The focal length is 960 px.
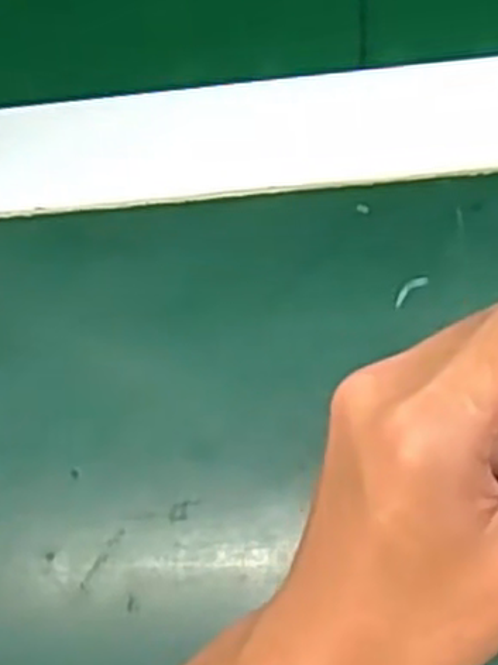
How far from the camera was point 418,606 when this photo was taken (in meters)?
0.237

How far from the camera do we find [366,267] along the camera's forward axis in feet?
1.063

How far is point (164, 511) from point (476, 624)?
121mm

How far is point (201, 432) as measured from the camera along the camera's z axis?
32.5cm

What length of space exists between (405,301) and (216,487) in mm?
89

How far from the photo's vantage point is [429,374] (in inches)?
9.40

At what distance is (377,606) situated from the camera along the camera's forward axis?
9.55 inches

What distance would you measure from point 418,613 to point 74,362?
16.1 cm

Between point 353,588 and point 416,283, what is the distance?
0.115 metres

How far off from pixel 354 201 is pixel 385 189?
1.1 cm

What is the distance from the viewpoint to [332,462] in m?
0.254

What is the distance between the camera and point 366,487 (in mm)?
239

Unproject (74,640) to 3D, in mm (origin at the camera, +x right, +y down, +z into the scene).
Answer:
(-58, 103, 319)

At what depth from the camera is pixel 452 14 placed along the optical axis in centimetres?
69.0

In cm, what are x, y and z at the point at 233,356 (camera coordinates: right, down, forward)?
(-0.5, 0.9, 32.8)

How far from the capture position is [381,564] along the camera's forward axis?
0.239m

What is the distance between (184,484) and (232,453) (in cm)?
2.0

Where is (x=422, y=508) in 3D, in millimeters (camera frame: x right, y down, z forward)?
(43, 44, 232)
